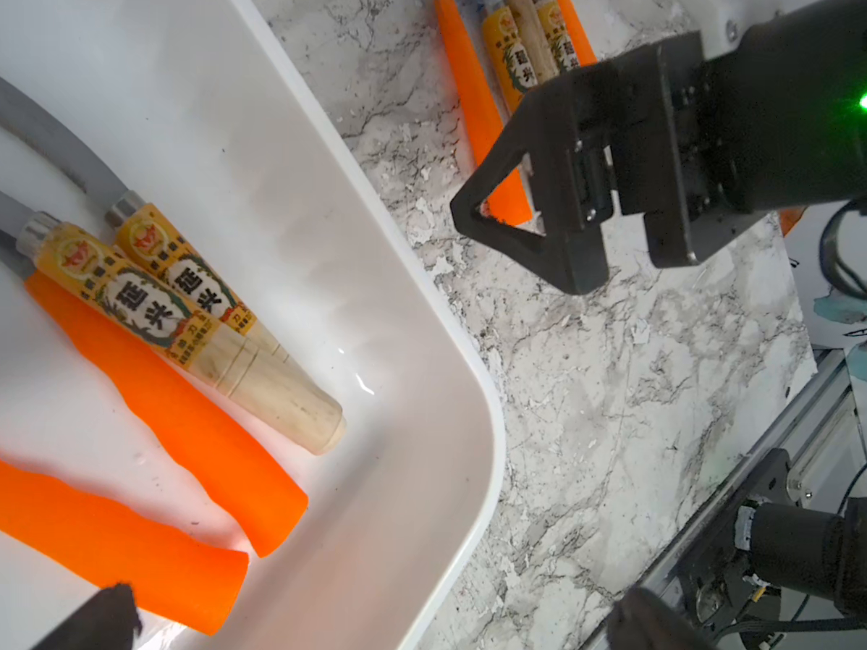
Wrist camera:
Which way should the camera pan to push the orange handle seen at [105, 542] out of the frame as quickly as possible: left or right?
right

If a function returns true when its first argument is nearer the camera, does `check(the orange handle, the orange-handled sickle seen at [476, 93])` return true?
yes

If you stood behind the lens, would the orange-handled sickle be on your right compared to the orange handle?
yes

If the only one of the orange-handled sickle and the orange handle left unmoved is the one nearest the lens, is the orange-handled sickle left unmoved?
no

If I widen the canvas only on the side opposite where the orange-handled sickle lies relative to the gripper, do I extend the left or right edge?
left

